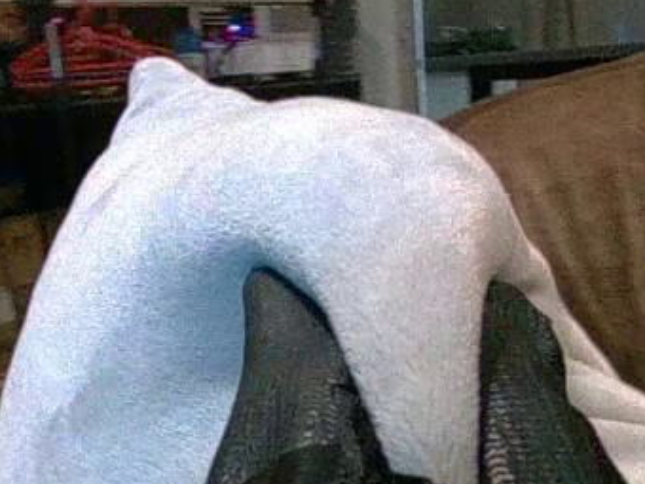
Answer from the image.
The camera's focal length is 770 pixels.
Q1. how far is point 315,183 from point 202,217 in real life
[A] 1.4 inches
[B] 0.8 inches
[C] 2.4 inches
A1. B

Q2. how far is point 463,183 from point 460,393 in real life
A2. 1.1 inches

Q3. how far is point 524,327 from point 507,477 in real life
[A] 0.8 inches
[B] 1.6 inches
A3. A

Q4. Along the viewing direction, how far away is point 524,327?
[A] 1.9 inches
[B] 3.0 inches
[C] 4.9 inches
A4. B

